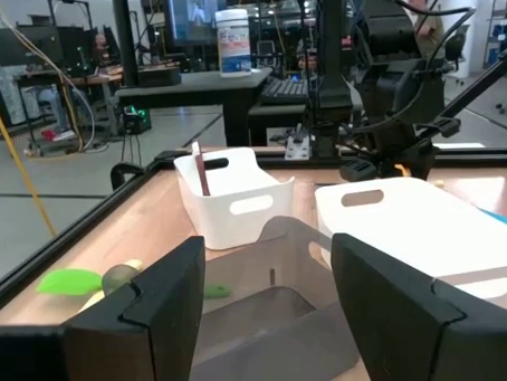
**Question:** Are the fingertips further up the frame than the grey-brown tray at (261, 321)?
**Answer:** yes

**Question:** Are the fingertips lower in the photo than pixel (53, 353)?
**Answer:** no

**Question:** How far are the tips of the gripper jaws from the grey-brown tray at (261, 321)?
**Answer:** about 10.5in

